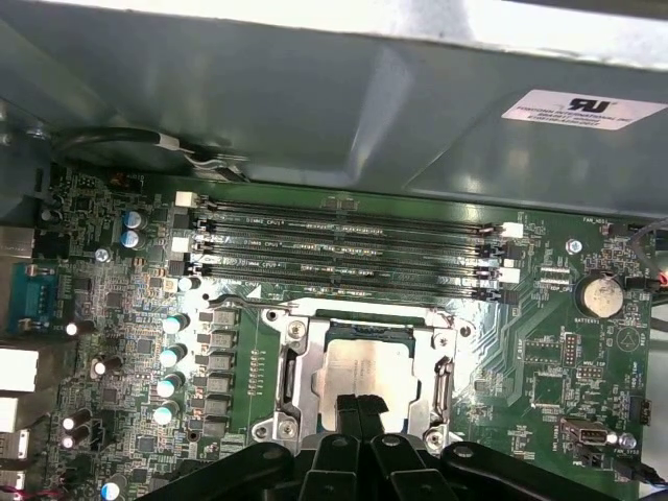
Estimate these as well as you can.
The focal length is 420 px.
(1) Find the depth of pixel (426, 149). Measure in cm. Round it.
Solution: 13 centimetres
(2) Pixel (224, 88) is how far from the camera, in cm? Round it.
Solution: 11 centimetres
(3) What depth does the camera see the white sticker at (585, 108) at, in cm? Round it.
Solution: 9 centimetres
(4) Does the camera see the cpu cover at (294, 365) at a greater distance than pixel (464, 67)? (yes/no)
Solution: yes
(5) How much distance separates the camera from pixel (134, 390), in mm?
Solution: 195 millimetres
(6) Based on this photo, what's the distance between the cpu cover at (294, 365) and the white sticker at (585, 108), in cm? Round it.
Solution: 15 centimetres
